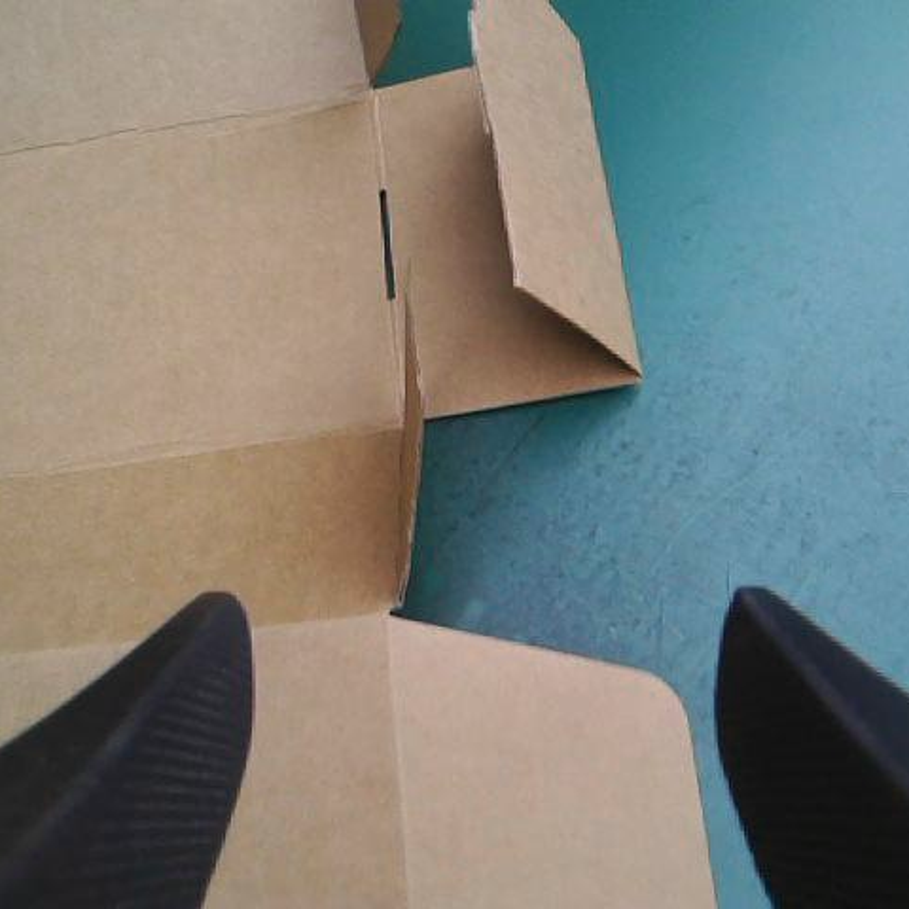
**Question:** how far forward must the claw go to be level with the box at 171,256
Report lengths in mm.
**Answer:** 344 millimeters or so.

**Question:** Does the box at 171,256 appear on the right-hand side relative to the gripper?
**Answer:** No.

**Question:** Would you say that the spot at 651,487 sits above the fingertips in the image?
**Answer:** Yes.

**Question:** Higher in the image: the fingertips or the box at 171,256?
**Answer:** In the image, the box at 171,256 appears higher than the fingertips.

